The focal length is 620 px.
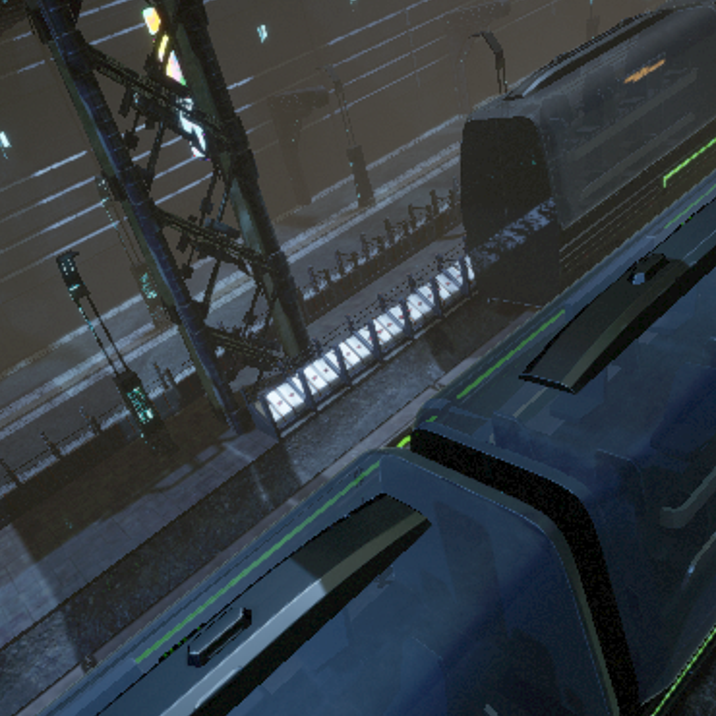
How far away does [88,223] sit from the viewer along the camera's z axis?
24.6 m

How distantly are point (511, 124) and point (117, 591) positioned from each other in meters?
13.3

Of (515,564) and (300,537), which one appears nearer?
(515,564)

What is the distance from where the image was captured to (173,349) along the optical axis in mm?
20880

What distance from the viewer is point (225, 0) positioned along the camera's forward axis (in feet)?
87.8

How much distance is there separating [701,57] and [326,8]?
17.5 m

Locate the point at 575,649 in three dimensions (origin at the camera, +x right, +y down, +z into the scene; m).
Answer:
(1.87, 2.56, 5.39)

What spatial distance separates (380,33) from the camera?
3258 cm

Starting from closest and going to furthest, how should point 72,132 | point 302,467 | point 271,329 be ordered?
point 302,467 < point 271,329 < point 72,132

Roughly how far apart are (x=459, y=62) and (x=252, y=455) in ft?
95.3

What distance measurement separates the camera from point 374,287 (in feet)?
68.5

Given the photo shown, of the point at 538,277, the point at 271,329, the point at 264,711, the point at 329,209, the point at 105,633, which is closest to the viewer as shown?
the point at 264,711

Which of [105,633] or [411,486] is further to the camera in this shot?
[105,633]

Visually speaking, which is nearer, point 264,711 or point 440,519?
point 264,711

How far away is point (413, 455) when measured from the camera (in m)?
5.88

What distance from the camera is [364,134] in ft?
110

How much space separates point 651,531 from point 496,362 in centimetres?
854

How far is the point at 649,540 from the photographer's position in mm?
8488

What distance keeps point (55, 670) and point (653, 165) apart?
18.5 metres

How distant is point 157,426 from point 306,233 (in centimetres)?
1461

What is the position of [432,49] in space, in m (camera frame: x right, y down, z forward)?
(3.59, -15.90, 35.14)

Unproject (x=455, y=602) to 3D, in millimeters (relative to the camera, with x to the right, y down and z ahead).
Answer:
(1037, 2688, 6652)

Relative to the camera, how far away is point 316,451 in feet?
49.6
